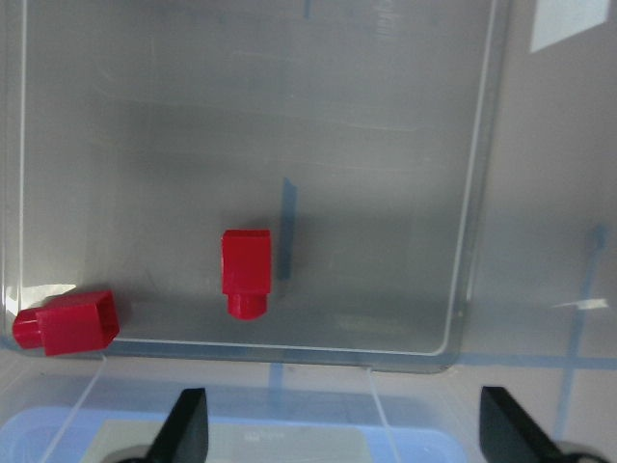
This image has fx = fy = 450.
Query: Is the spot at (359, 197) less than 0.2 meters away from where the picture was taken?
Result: no
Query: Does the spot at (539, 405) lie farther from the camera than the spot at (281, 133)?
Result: yes
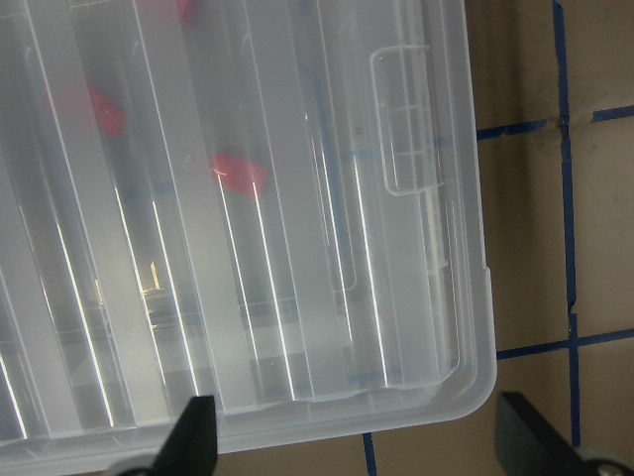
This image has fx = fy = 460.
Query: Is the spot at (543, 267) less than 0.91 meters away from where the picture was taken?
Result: yes
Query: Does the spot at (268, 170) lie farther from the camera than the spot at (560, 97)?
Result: no
